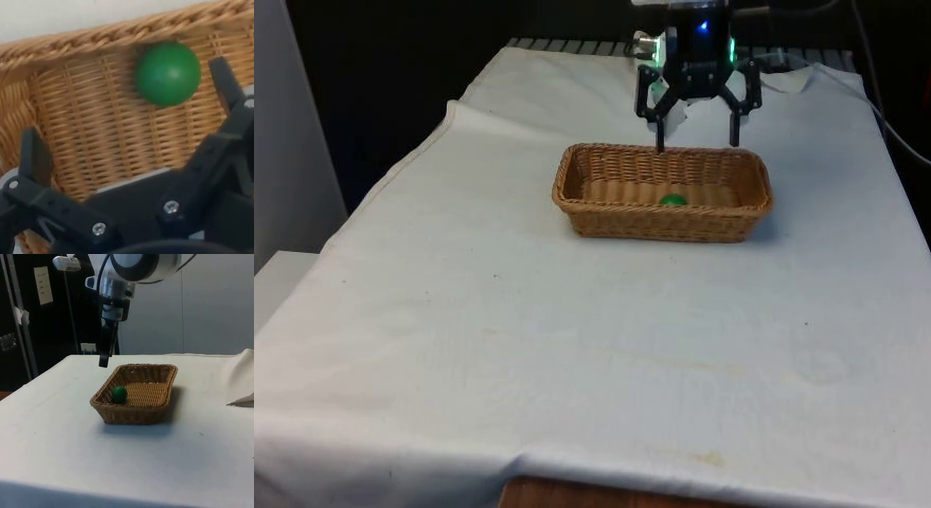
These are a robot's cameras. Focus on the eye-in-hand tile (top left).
the oblong wicker basket at x=68, y=99 observed depth ... 38 cm
the small green ball at x=167, y=73 depth (from camera) ... 34 cm
true width of the small green ball at x=167, y=73 ... 5 cm
